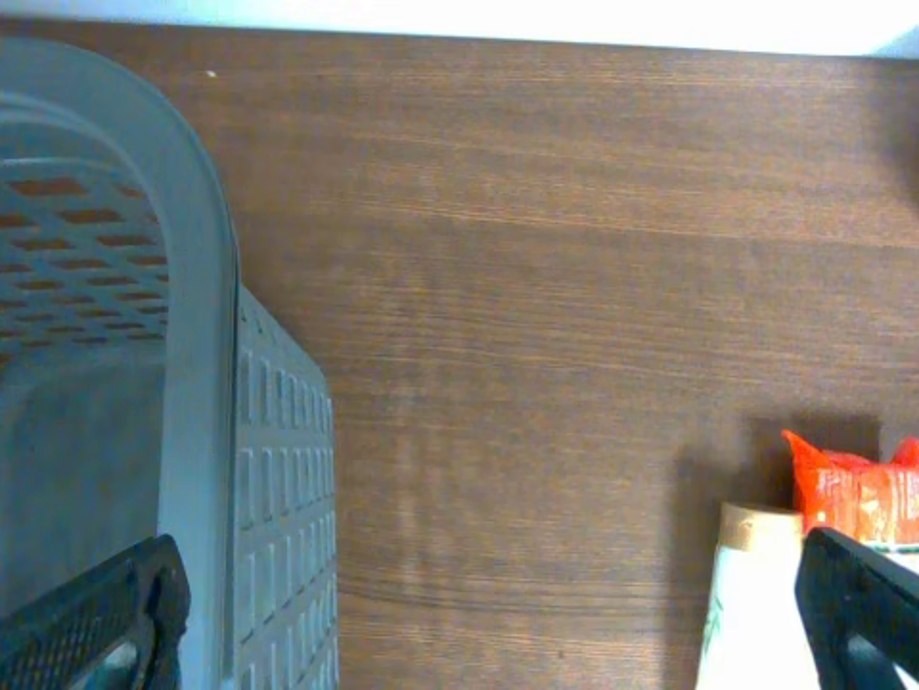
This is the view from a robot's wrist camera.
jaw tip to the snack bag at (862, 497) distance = 36.0 centimetres
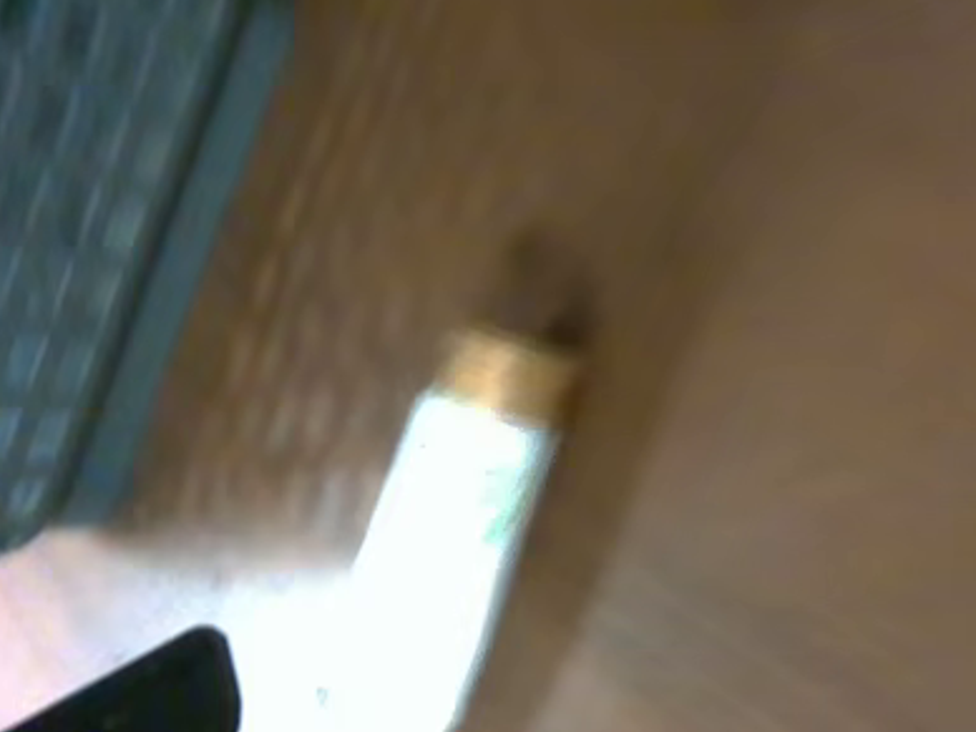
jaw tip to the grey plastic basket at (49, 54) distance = 40.5 centimetres
